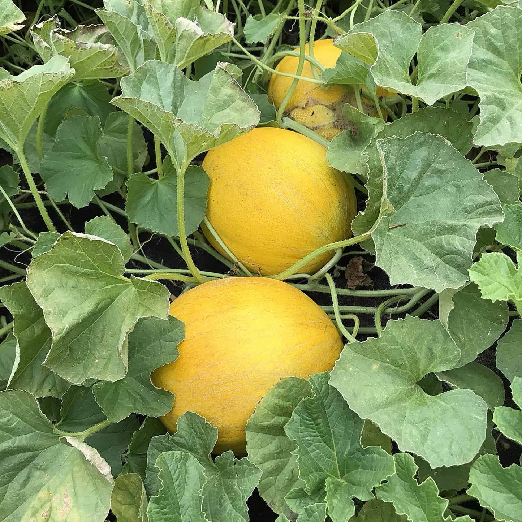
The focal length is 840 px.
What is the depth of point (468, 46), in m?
0.86
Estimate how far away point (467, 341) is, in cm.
88.9
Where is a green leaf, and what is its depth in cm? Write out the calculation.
Location: (431, 212)
Edge pixels: (429, 135), (432, 288)
Size in the image = sqrt((432 - 429)^2 + (288 - 135)^2) = 153 px
Real size: about 15.8 cm
Distance from the camera = focal length * real size / size in the image = 840 * 15.8 / 153 = 86.7 cm
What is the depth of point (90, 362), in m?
0.85
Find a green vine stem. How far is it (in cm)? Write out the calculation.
Location: (34, 189)
Edge pixels: (17, 146), (51, 231)
Size in the image = sqrt((51 - 17)^2 + (231 - 146)^2) = 92 px
Real size: about 10.1 cm
Distance from the camera = focal length * real size / size in the image = 840 * 10.1 / 92 = 92.2 cm
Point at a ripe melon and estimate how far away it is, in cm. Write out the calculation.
Location: (242, 350)
Edge pixels: (161, 418), (310, 299)
Size in the image = sqrt((310 - 161)^2 + (418 - 299)^2) = 191 px
Real size: about 20.5 cm
Distance from the camera = focal length * real size / size in the image = 840 * 20.5 / 191 = 90.2 cm
